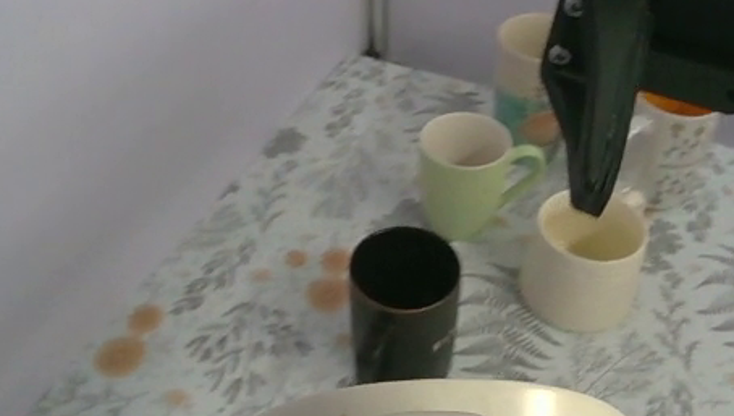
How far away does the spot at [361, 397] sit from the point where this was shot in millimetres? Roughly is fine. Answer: 115 mm
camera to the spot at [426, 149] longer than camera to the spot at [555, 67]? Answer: Yes
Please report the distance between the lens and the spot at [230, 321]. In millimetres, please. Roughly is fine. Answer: 613 mm
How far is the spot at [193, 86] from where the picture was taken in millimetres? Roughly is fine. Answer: 635 mm
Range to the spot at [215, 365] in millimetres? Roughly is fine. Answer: 580 mm
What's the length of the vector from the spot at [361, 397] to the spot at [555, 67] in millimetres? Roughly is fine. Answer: 144 mm
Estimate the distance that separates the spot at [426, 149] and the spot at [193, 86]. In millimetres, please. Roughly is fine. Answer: 214 mm
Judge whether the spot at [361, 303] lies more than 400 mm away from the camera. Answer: Yes
